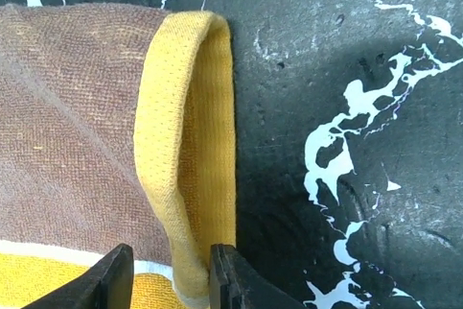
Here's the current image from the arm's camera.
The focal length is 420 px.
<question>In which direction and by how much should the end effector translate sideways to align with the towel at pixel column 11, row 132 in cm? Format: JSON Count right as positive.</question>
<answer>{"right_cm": -6.7}</answer>
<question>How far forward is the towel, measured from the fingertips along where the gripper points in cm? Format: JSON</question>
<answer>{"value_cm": 5.3}</answer>
